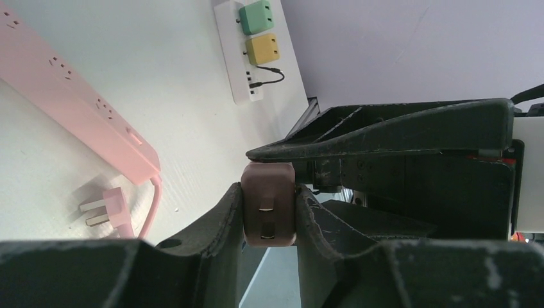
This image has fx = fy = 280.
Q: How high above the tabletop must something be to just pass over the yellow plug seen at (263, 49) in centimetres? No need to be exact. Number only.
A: 8
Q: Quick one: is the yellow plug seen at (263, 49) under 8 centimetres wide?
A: Yep
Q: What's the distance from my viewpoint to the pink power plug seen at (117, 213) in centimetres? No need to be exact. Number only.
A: 24
